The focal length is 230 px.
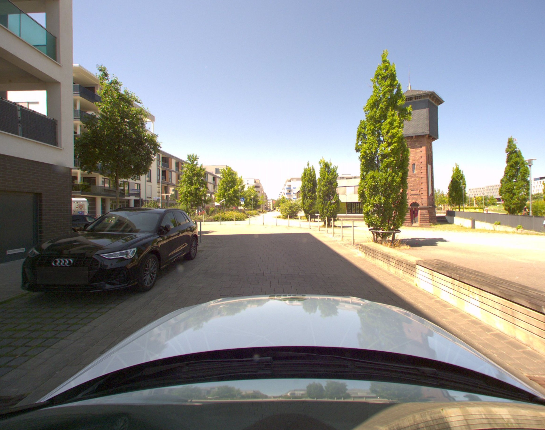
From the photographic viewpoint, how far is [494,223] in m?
17.9

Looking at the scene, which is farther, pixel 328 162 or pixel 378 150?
pixel 328 162

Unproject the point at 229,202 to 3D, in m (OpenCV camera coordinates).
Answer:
(-7.35, -2.13, 39.56)

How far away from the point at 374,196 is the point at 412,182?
1058 inches

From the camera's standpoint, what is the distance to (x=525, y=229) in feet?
43.7

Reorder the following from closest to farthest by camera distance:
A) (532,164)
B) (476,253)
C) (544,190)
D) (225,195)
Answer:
(476,253) → (544,190) → (532,164) → (225,195)

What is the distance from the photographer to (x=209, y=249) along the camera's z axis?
9055 mm

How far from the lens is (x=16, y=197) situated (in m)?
7.09

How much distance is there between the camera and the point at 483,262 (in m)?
6.19

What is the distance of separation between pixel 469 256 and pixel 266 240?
24.7ft

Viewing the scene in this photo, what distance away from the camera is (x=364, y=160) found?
8.54 meters

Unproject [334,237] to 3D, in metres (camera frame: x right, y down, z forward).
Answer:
(3.16, 1.14, 11.34)

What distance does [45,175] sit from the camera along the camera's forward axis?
7.74 meters

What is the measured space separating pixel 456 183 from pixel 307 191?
2677 centimetres

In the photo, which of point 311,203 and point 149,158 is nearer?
point 149,158

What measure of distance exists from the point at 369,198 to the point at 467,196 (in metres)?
36.8

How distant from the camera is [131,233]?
185 inches

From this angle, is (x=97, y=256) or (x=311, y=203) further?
(x=311, y=203)

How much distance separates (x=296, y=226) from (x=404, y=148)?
11.2 metres

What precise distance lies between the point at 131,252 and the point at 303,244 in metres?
6.62

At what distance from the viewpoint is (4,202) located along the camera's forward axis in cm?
680

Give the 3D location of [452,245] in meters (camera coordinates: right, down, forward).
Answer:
(7.40, 1.23, 8.99)

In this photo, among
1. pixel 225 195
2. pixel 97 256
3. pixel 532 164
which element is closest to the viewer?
pixel 97 256
